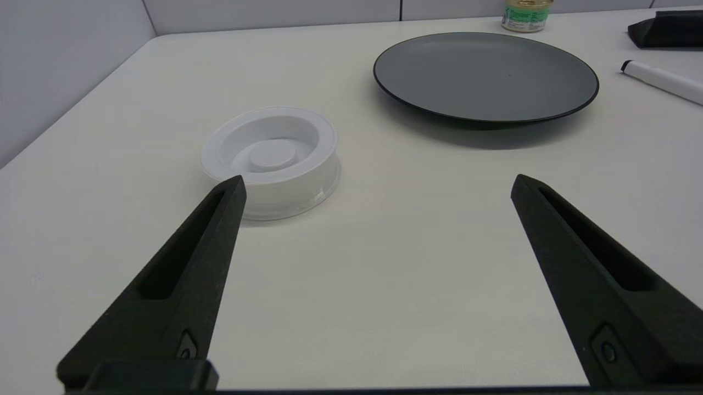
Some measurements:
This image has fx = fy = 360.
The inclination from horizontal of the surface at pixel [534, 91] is 5 degrees.
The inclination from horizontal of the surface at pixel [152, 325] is 10 degrees.
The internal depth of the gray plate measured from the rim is 17 mm.
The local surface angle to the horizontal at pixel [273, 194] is 89 degrees.
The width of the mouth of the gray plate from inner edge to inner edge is 202 mm.
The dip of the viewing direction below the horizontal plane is 42 degrees.
